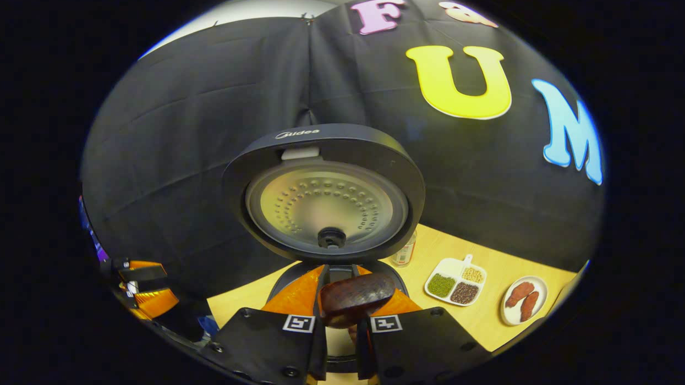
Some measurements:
### What's the z-distance of point 448,253 from the camera?
Approximately 45.6 centimeters

### between point 454,225 and point 410,166 which is further from camera
Point 454,225

### Point 439,240: more than 96 centimeters from the lens or not? (yes/no)
No

### What distance is point 459,146 from the camera at?
Approximately 44.1 centimeters

### Quick one: point 223,183 nearer the lens than point 423,78? (yes/no)
Yes

### How far is point 410,166 away from point 423,78?
Approximately 53.0 centimeters

